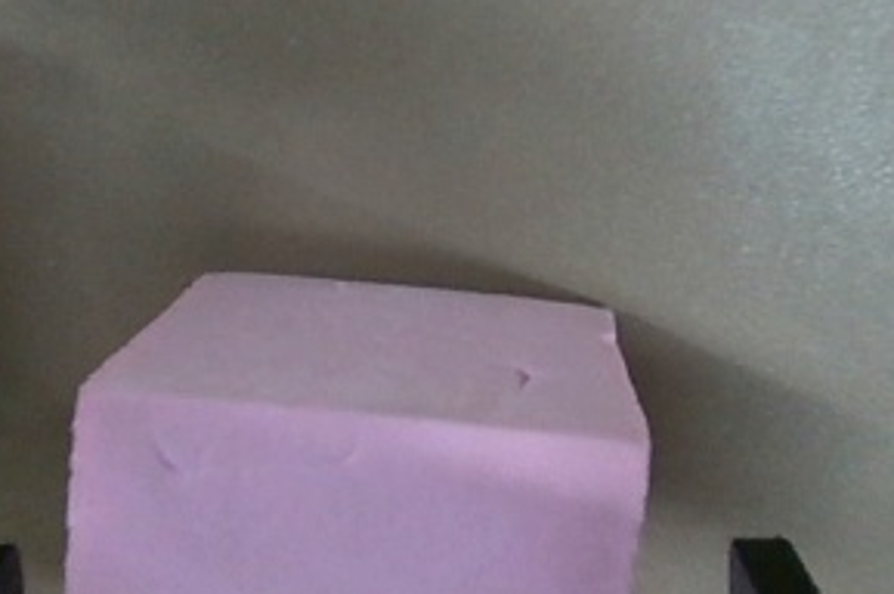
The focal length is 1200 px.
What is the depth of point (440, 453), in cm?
12.8
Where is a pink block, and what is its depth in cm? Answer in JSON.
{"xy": [360, 502], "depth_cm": 12.8}
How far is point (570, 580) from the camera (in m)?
0.13
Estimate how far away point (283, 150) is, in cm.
18.9
